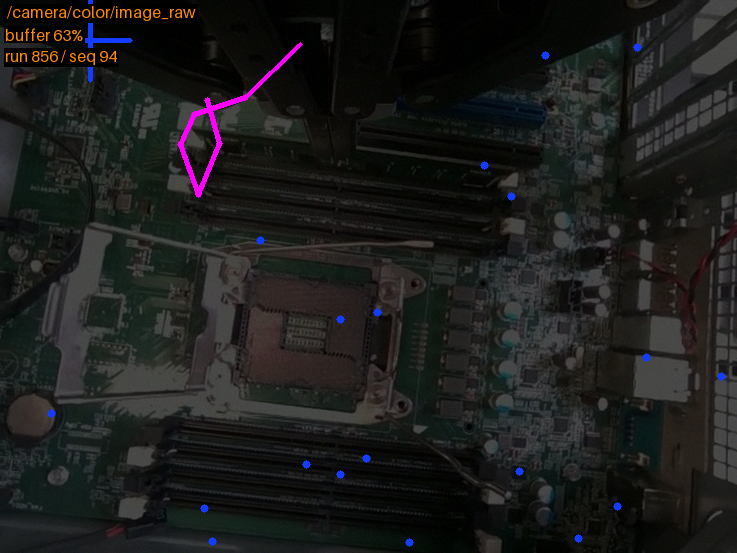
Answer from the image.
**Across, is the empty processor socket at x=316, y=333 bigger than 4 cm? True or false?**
true

